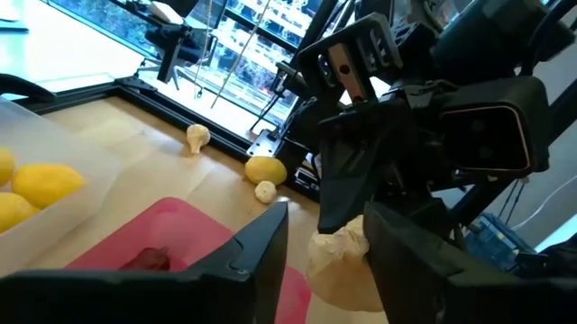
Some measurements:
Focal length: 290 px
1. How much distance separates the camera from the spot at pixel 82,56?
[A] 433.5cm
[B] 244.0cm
[B]
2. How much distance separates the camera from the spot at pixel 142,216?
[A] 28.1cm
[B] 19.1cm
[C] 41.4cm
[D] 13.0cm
[A]
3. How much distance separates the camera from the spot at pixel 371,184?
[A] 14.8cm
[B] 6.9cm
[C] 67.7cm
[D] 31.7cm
[A]
